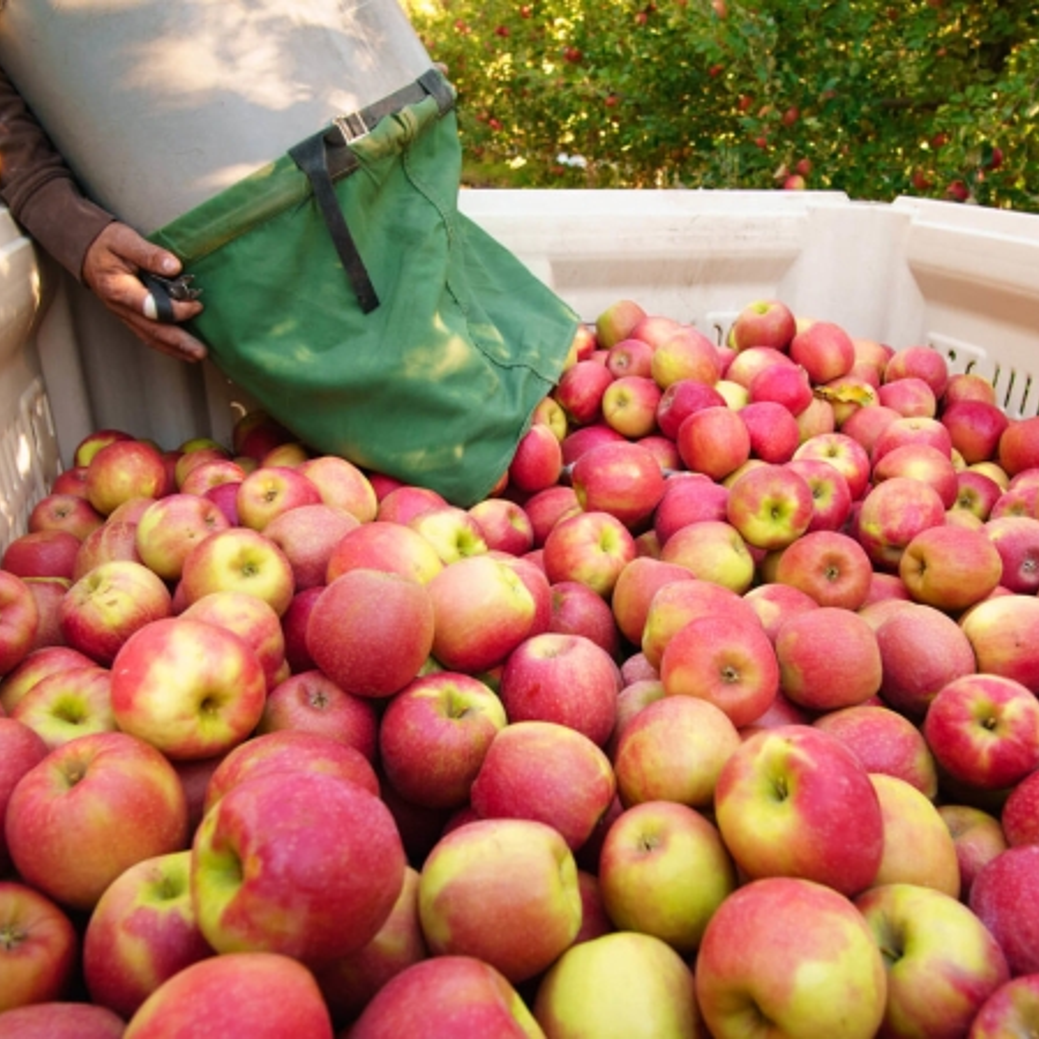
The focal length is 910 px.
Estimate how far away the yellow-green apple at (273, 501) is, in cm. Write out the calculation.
Endpoints: (239, 520), (314, 484)
Physical size ≈ 6.7 cm
Apparent size = √((314 - 239)² + (520 - 484)²) = 83 px
Depth = focal length × physical size / apparent size = 910 × 6.7 / 83 = 73.5 cm
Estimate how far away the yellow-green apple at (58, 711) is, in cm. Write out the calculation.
Endpoints: (13, 715), (110, 687)
Physical size ≈ 5.8 cm
Apparent size = √((110 - 13)² + (715 - 687)²) = 101 px
Depth = focal length × physical size / apparent size = 910 × 5.8 / 101 = 52.3 cm
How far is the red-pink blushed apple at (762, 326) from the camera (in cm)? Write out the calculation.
Endpoints: (731, 326), (796, 326)
Physical size ≈ 7.7 cm
Apparent size = 796 - 731 = 65 px
Depth = focal length × physical size / apparent size = 910 × 7.7 / 65 = 107.8 cm
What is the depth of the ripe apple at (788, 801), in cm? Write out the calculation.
Endpoints: (803, 725), (803, 879)
Physical size ≈ 7.2 cm
Apparent size = 879 - 725 = 154 px
Depth = focal length × physical size / apparent size = 910 × 7.2 / 154 = 42.5 cm
